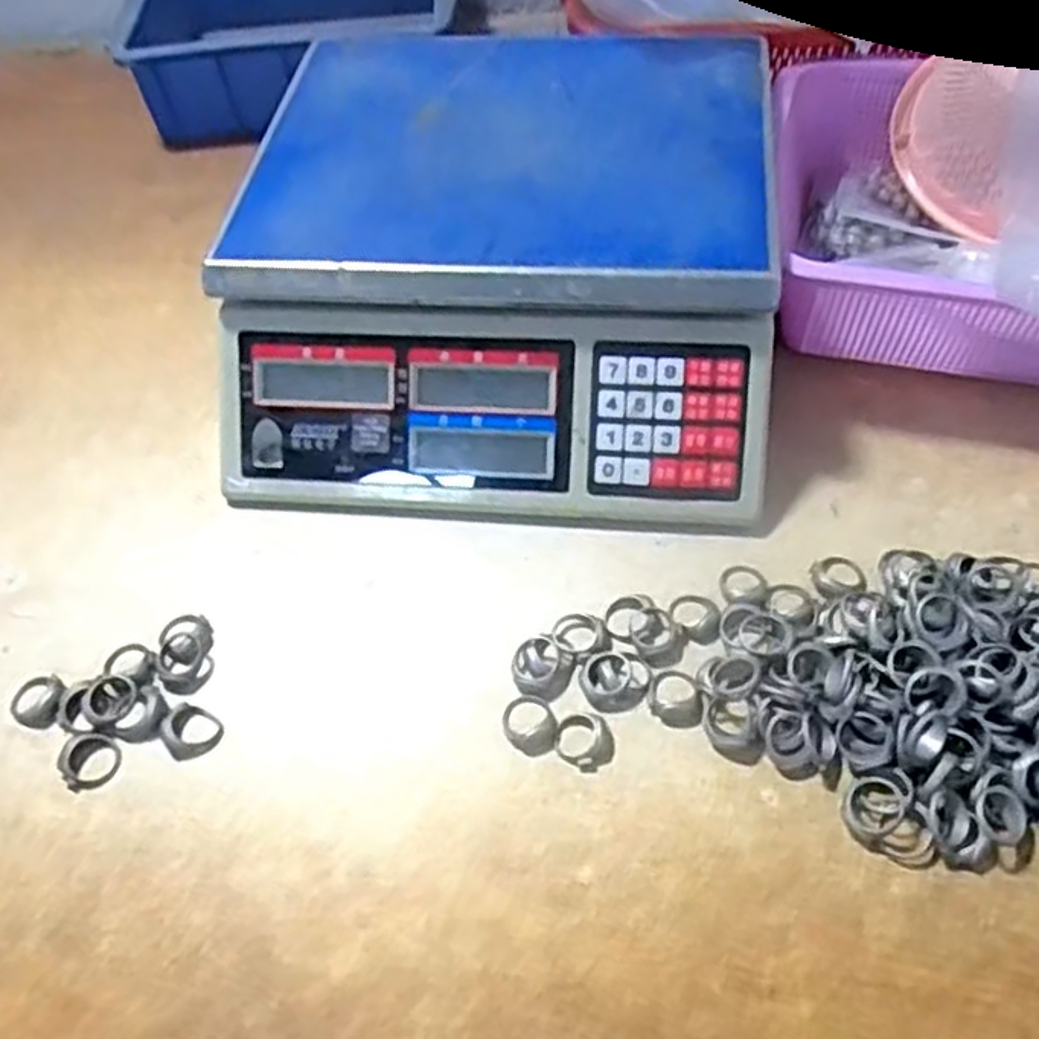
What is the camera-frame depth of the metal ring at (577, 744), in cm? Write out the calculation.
Edge pixels: (553, 744), (615, 744)
Physical span parallel to the image plane: about 2.7 cm
Apparent span = 615 - 553 = 62 px
Focal length: about 940 px
Distance from the camera = focal length * physical span / apparent span = 940 * 2.7 / 62 = 40.9 cm
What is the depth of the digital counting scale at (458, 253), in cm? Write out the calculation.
Edge pixels: (201, 282), (781, 282)
Physical span parallel to the image plane: about 32.2 cm
Apparent span = 781 - 201 = 580 px
Distance from the camera = focal length * physical span / apparent span = 940 * 32.2 / 580 = 52.2 cm
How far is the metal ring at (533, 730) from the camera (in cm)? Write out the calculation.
Edge pixels: (530, 695), (530, 757)
Physical span parallel to the image plane: about 2.7 cm
Apparent span = 757 - 695 = 62 px
Distance from the camera = focal length * physical span / apparent span = 940 * 2.7 / 62 = 40.9 cm
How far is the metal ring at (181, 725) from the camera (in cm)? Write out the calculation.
Edge pixels: (160, 732), (224, 732)
Physical span parallel to the image plane: about 2.9 cm
Apparent span = 224 - 160 = 64 px
Distance from the camera = focal length * physical span / apparent span = 940 * 2.9 / 64 = 42.6 cm
